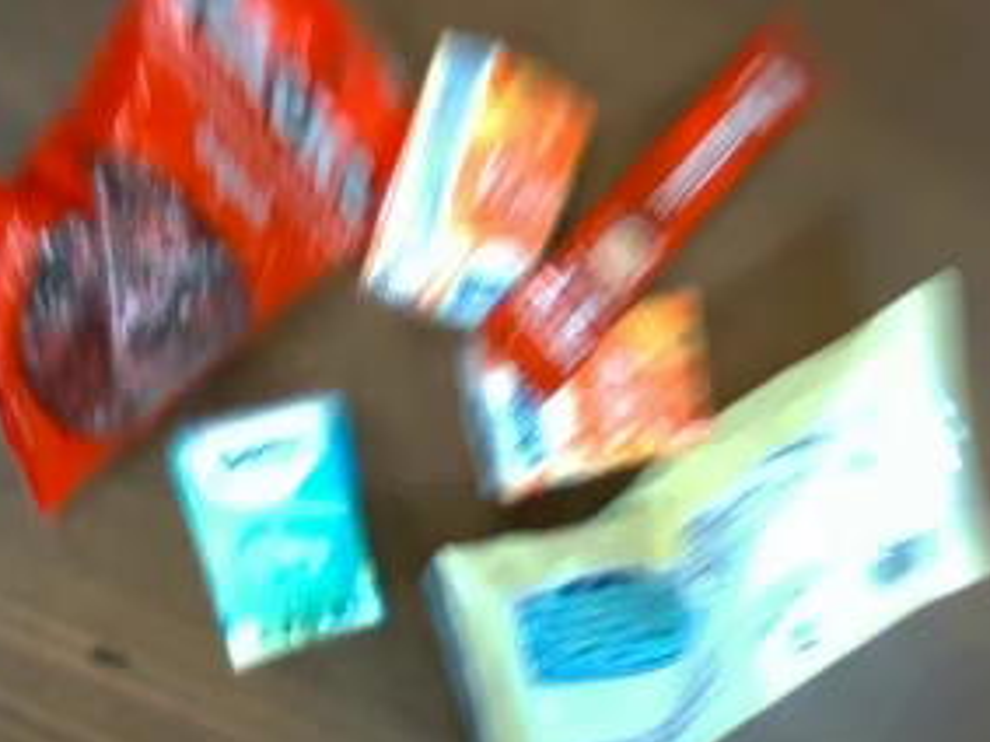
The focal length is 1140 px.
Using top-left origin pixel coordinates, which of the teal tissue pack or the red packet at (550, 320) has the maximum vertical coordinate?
The teal tissue pack.
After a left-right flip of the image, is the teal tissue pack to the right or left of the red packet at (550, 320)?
Right.
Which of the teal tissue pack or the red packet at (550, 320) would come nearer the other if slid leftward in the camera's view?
The red packet.
